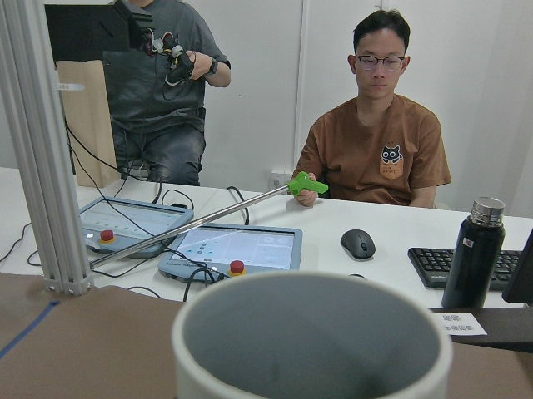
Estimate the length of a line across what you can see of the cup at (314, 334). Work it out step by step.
Real size ≈ 8.3 cm
Opposite edges: (171, 334), (446, 334)
Size in the image = 446 − 171 = 275 px
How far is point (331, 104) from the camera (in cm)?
231.7
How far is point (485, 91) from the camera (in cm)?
214.3
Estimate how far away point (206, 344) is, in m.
0.141
